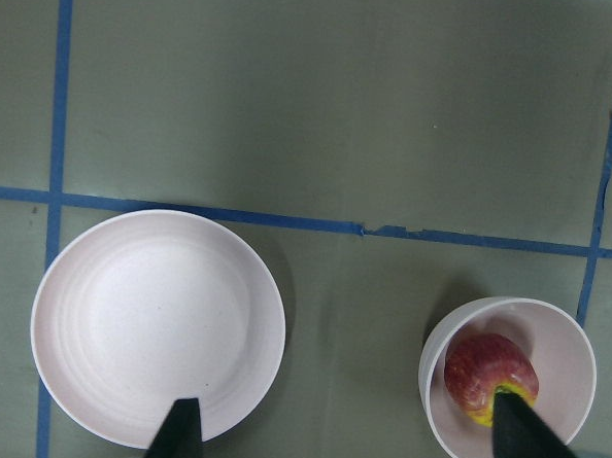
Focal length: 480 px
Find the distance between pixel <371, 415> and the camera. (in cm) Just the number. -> 45.3
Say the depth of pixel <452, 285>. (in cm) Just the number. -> 44.9
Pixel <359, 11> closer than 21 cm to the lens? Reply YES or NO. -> NO.
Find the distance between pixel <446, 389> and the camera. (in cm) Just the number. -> 42.9
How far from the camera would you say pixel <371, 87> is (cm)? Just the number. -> 41.6
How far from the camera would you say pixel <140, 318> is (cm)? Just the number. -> 41.0
